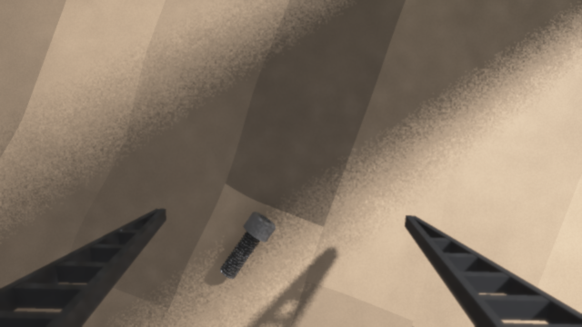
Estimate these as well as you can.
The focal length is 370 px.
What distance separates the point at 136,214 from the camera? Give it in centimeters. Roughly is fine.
17 centimeters
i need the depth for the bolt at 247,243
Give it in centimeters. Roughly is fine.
16 centimeters
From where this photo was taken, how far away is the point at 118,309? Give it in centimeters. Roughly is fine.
17 centimeters
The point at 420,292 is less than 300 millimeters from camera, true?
yep
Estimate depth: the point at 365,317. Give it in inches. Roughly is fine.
7 inches
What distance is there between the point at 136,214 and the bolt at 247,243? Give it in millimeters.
55 millimeters
